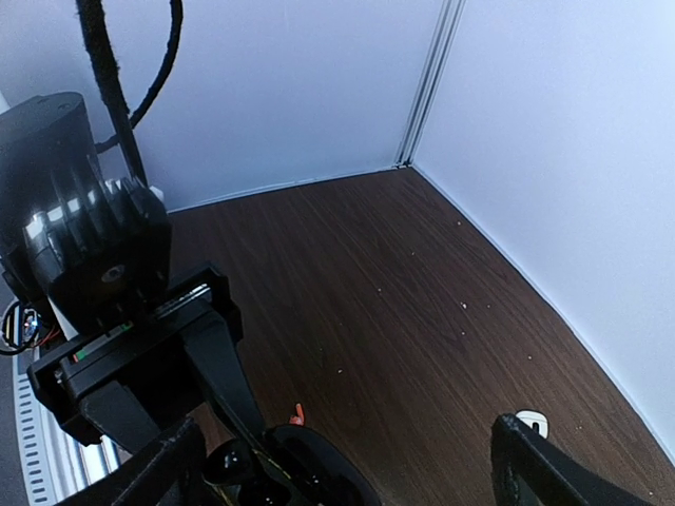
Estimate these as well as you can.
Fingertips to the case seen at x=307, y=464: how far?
0.8 in
